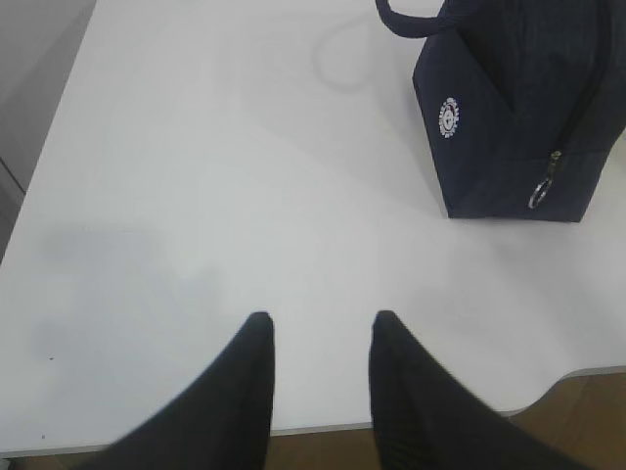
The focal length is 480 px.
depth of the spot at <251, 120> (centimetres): 50.7
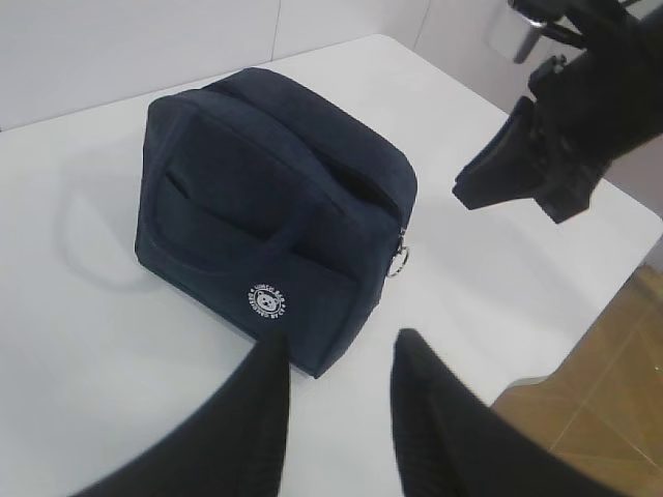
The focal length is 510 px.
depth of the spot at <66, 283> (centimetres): 46.1
